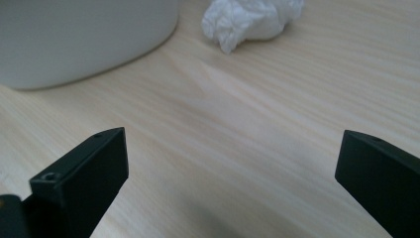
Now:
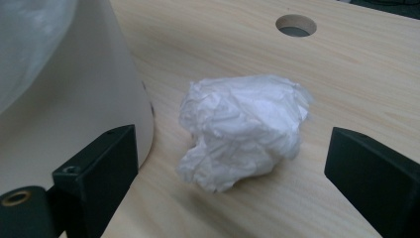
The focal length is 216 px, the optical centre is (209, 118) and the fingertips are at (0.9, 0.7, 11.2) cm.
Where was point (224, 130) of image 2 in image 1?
out of view
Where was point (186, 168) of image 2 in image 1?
[211, 15]
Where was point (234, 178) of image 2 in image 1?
[249, 20]
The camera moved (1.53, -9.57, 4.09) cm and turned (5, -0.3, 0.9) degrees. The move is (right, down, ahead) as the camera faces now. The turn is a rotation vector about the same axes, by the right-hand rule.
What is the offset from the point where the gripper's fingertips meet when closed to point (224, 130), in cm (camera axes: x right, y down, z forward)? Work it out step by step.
Match in image 1: out of view, so can't triangulate
Depth ≈ 12.3 cm
Right of the camera = (x - centre x) · depth / focal length = (224 - 209) · 12.3 / 216 = 0.9 cm
Down from the camera = (y - centre y) · depth / focal length = (130 - 118) · 12.3 / 216 = 0.7 cm
Offset = (right, down, depth) - fingertips = (0.9, 0.7, 12.3) - (0.9, 0.7, 11.2) = (0.0, 0.0, 1.1) cm
Between the fingers? maybe
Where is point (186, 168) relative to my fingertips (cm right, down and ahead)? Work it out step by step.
Match in image 1: (211, 15)
Lens distortion: small
With the camera's turn undone = (211, 15) rotated by (-5, 0.3, -0.9) degrees = (211, 37)
Parallax in y = 37 - 168 = -131 px
Pixels from centre = 37 - 118 = -81 px
Depth = (focal length · move down - pixels from centre · move ahead) / parallax = (216 · (-9.57) - (-81) · 4.09) / (-131) = (-2067.12 - (-331.29)) / (-131) = -1735.83 / (-131) = 13.3 cm
Right of the camera = (x - centre x) · depth / focal length = (186 - 209) · 13.3 / 216 = -1.4 cm
Down from the camera = (y - centre y) · depth / focal length = (168 - 118) · 13.3 / 216 = 3.1 cm
Offset = (right, down, depth) - fingertips = (-1.4, 3.1, 13.3) - (0.9, 0.7, 11.2) = (-2.3, 2.4, 2.1) cm
Between the fingers? no
